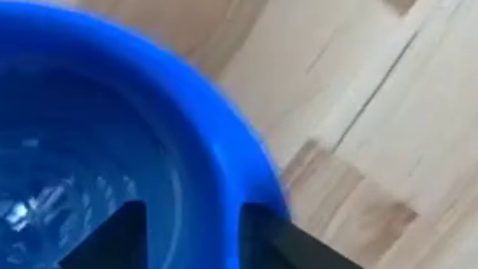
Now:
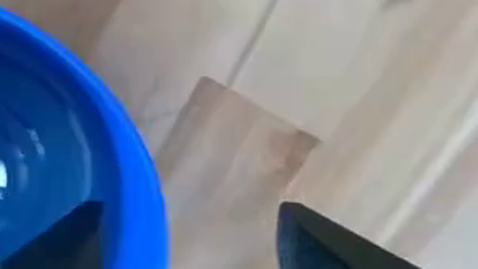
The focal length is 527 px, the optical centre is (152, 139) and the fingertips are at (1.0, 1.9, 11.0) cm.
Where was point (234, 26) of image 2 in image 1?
[348, 90]
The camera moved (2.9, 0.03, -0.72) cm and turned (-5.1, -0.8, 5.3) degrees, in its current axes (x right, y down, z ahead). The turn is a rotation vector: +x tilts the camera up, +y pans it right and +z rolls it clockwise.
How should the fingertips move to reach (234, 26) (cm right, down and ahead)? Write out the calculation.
Match in image 1: (348, 90)
Lens distortion: small
Corrected for the turn = (348, 90) rotated by (5.1, 0.8, -5.3) degrees = (352, 23)
Shift in x = 352 - 234 = 118 px
Pixels from centre = 352 - 152 = 200 px
Depth = (focal length · move right - pixels from centre · move ahead) / shift = (527 · 2.9 - 200 · (-0.72)) / 118 = (1528.3 - (-144)) / 118 = 1672.3 / 118 = 14.2 cm
Right of the camera = (x - centre x) · depth / focal length = (234 - 152) · 14.2 / 527 = 2.2 cm
Down from the camera = (y - centre y) · depth / focal length = (26 - 139) · 14.2 / 527 = -3.0 cm
From the fingertips = (right, down, depth) - fingertips = (2.2, -3.0, 14.2) - (1.0, 1.9, 11.0) = (1.2, -4.9, 3.2) cm
Between the fingers? no
